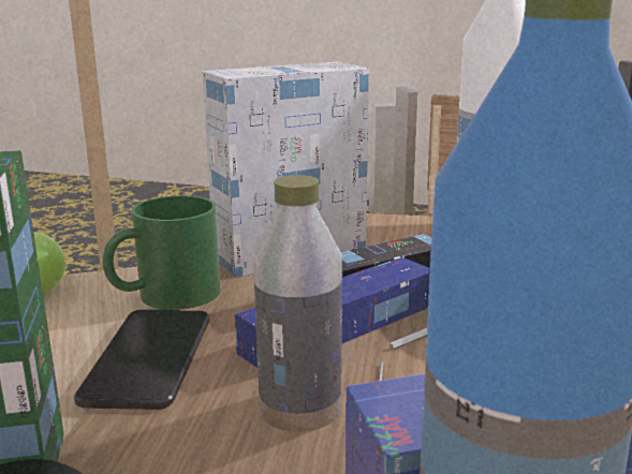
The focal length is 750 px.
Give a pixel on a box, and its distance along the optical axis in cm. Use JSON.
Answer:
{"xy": [281, 141], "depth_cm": 77.0}

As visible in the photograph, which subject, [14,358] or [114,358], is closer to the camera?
[14,358]

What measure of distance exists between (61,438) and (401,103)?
7.931ft

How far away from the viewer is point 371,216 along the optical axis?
98.3cm

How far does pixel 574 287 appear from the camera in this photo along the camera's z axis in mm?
253

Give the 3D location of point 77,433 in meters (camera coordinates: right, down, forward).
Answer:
(-0.168, 0.139, 0.534)

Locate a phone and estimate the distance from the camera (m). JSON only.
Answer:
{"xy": [144, 360], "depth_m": 0.613}

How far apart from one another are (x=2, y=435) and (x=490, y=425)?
0.310 m

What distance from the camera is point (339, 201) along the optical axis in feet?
2.716

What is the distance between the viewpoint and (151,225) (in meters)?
0.695

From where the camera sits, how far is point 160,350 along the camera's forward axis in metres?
0.630

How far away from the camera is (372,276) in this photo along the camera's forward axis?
2.281ft

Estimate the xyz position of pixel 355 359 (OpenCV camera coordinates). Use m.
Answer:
(0.033, 0.103, 0.626)

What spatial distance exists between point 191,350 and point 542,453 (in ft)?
1.313

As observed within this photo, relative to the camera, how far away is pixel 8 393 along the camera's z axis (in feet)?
1.455

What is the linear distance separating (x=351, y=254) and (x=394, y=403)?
0.333m

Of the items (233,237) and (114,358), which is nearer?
(114,358)

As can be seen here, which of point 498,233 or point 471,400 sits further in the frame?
point 471,400

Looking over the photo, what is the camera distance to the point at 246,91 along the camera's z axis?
73.5cm

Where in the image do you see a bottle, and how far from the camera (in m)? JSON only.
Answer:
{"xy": [298, 312], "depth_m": 0.499}
